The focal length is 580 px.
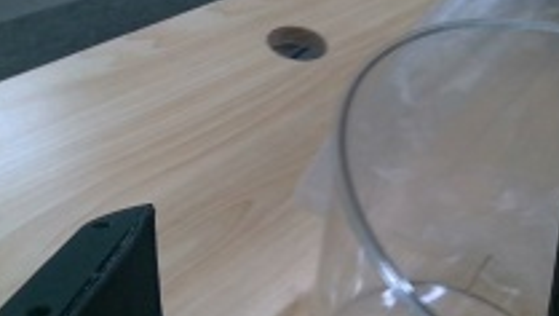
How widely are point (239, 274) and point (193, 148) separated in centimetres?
10.1

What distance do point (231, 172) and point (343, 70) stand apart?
14.6cm

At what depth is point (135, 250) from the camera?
87 mm

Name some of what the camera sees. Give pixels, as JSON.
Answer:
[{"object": "cylinder", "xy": [541, 277]}]

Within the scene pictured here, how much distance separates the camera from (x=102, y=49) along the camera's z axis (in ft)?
1.444

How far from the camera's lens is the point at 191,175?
0.358m

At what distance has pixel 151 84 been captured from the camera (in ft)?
1.371

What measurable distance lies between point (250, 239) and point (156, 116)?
119 millimetres

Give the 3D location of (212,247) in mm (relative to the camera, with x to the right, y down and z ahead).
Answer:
(-36, 50, 319)

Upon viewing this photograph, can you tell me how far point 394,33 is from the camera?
1.666ft

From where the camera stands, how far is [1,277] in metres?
0.292

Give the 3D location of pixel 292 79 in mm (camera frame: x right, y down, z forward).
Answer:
(11, -58, 441)

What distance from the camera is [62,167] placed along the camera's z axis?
0.351 metres

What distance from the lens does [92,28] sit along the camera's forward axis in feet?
5.315
